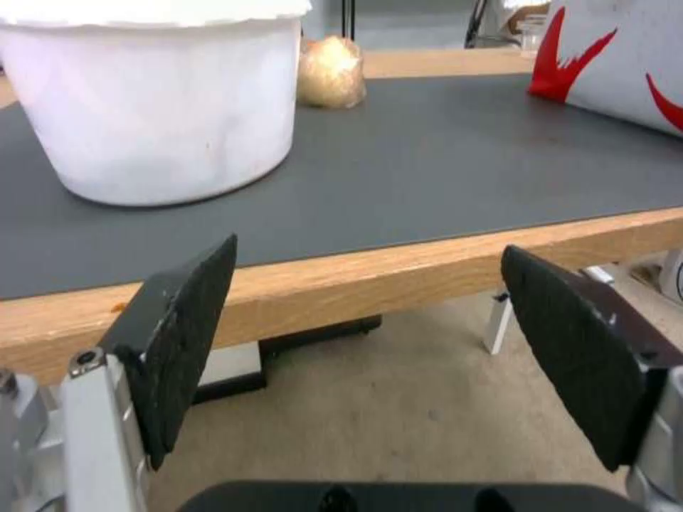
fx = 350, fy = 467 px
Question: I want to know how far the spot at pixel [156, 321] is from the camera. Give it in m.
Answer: ~0.085 m

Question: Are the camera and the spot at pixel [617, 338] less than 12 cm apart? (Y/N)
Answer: Y

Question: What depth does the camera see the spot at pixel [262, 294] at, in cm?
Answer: ~19.5 cm

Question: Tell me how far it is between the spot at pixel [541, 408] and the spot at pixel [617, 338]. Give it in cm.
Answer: ~119.2 cm

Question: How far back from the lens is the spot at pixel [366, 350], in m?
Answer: ~1.233 m

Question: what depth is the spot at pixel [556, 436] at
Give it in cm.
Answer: ~100.7 cm

